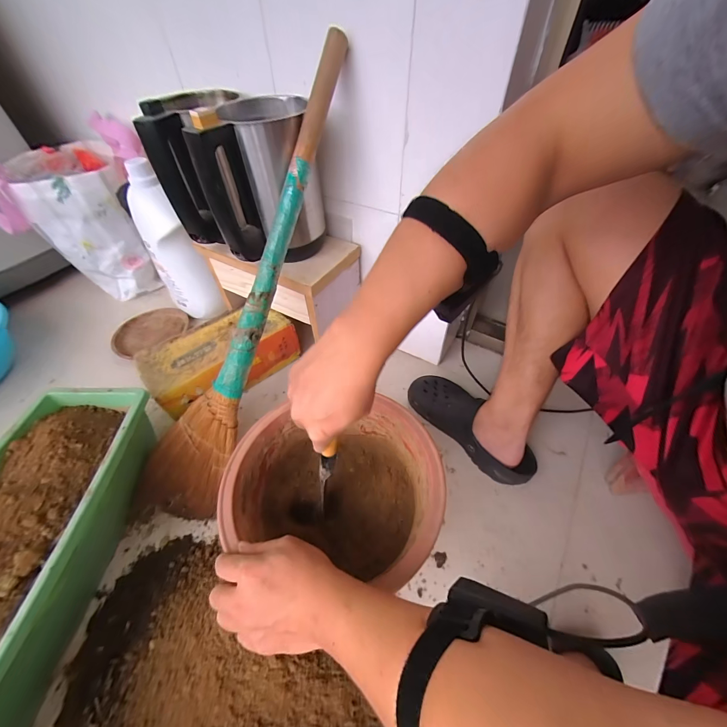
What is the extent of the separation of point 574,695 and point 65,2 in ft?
3.81

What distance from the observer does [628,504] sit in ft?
1.80

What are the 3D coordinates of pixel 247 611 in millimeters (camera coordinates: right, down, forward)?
(-107, 230, 296)

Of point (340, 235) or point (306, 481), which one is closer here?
point (306, 481)

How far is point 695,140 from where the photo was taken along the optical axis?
0.627ft

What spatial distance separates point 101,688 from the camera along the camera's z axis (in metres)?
0.40

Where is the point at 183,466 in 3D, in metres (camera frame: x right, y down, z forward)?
(-0.308, 0.177, 0.545)

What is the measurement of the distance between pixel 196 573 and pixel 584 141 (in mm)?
666

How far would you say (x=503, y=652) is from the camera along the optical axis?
0.586 ft

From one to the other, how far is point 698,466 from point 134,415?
0.72m

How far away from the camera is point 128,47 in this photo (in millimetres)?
648

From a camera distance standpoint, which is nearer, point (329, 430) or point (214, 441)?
point (329, 430)

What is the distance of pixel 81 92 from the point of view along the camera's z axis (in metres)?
0.78

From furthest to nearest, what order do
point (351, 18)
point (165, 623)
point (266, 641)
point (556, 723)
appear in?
point (351, 18)
point (165, 623)
point (266, 641)
point (556, 723)

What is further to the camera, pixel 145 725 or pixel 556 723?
pixel 145 725

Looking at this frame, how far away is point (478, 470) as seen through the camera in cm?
59.1

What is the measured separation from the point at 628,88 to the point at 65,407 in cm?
80.7

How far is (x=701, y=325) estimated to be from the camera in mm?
331

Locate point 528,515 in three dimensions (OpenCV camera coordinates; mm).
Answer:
(281, 259, 542)

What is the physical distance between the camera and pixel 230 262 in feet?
2.06

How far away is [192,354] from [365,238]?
1.406 ft

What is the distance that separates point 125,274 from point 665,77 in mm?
1096

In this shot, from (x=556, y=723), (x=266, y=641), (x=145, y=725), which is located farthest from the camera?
(x=145, y=725)
